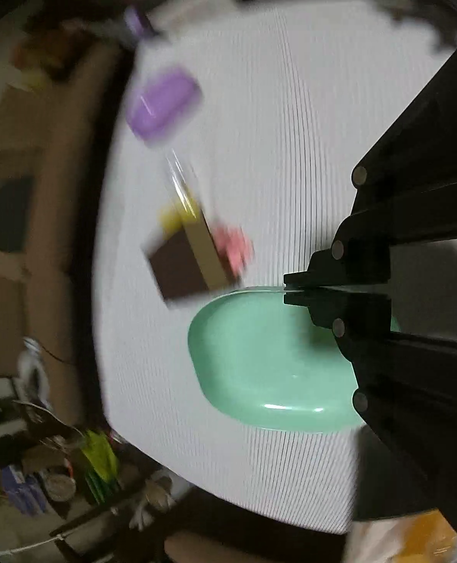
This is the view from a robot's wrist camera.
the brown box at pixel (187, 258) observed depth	0.19 meters
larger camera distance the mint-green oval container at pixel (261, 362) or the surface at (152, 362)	the surface at (152, 362)
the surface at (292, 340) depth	0.18 meters
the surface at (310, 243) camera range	0.19 meters
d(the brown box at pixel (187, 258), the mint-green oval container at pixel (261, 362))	0.11 meters
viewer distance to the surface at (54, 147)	0.70 meters
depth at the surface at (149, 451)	0.32 meters
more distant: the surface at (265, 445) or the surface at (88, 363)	the surface at (88, 363)
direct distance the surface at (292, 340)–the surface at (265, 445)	0.14 meters
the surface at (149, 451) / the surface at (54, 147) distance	1.15 meters
